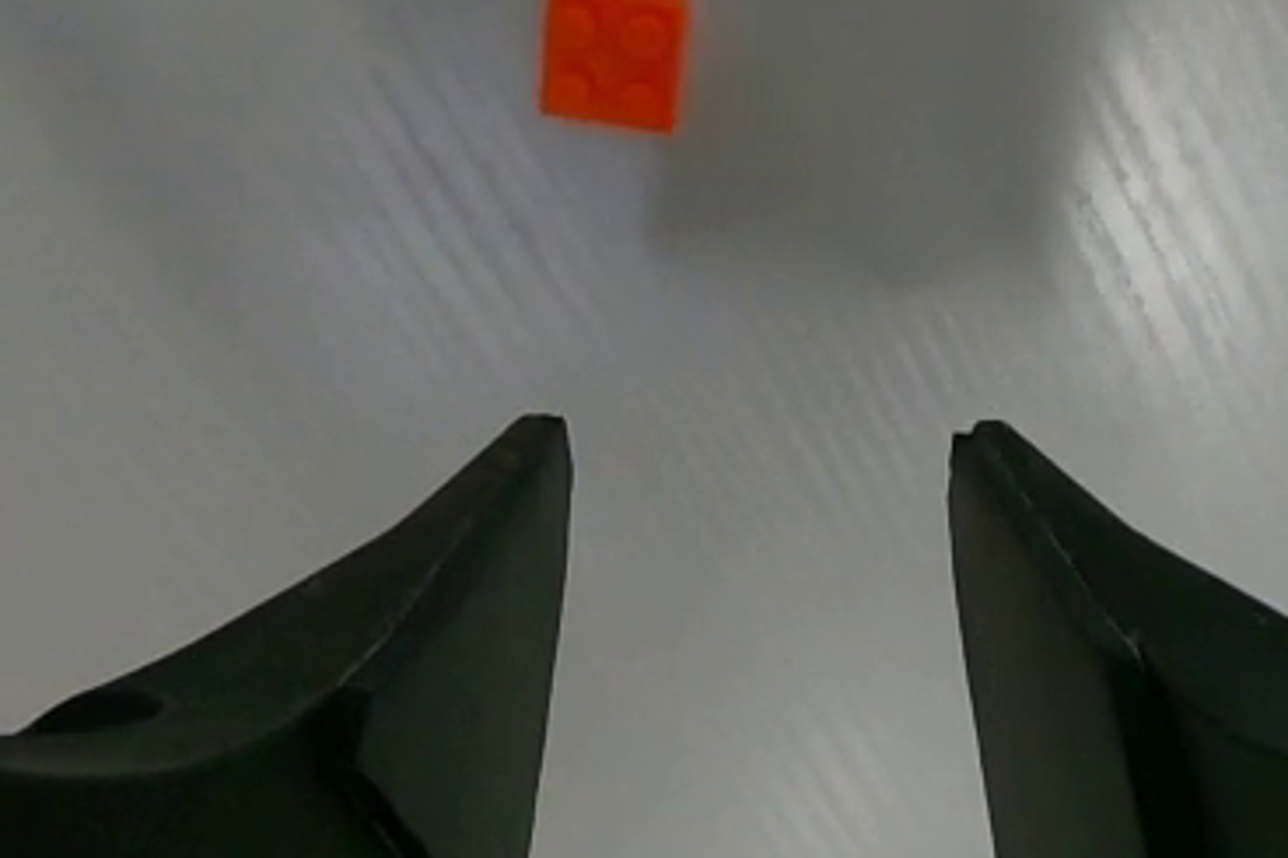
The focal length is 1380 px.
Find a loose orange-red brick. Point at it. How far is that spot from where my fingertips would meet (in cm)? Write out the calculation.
Where the fingertips would meet: at (755, 441), depth ~ 14.9 cm
Loose orange-red brick: at (614, 57), depth ~ 16.0 cm
Forward = object depth - fingertip depth = 16.0 - 14.9 = 1.1 cm
Right of the fingertips ~ -1.7 cm
Down from the fingertips ~ -4.3 cm
Total distance = sqrt(forward**2 + right**2 + down**2) = sqrt(1.1**2 + (-1.7)**2 + (-4.3)**2) = 4.8 cm
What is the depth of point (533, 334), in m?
0.178
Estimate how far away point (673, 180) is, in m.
0.168
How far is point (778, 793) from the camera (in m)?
0.210
